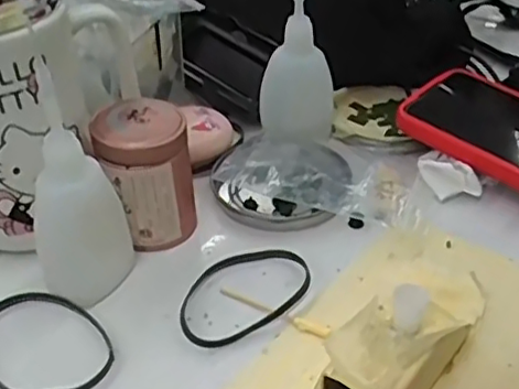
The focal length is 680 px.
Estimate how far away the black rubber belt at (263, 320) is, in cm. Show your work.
Endpoints: (181, 328), (304, 260)
Actual size ≈ 6.8 cm
Apparent size = √((304 - 181)² + (328 - 260)²) = 141 px
Distance = focal length × actual size / apparent size = 680 × 6.8 / 141 = 32.8 cm
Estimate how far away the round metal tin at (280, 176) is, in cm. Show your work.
Endpoints: (211, 172), (347, 193)
Actual size ≈ 8.0 cm
Apparent size = √((347 - 211)² + (193 - 172)²) = 138 px
Distance = focal length × actual size / apparent size = 680 × 8.0 / 138 = 39.4 cm
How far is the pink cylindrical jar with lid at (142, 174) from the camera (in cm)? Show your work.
Endpoints: (135, 98), (155, 250)
Actual size ≈ 7.8 cm
Apparent size = √((155 - 135)² + (250 - 98)²) = 153 px
Distance = focal length × actual size / apparent size = 680 × 7.8 / 153 = 34.7 cm
